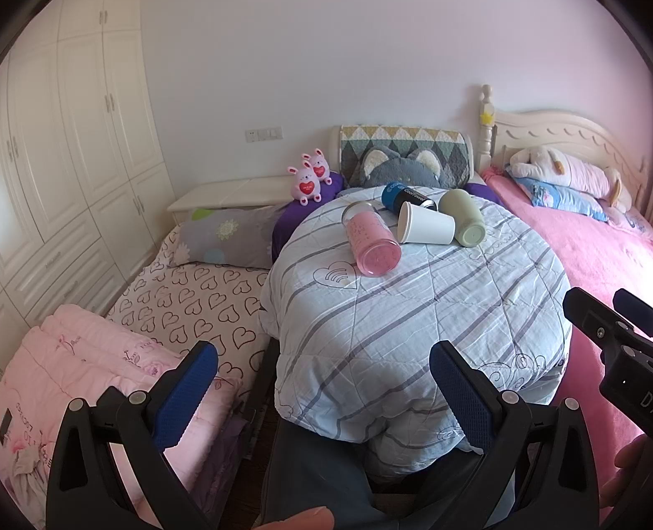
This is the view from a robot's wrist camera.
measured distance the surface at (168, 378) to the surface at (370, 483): 22 in
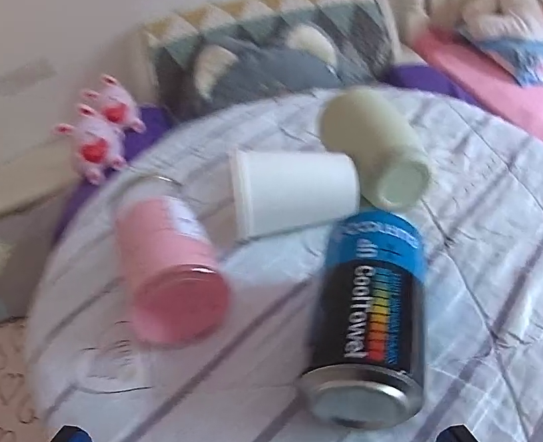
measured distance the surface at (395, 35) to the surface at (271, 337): 43 in
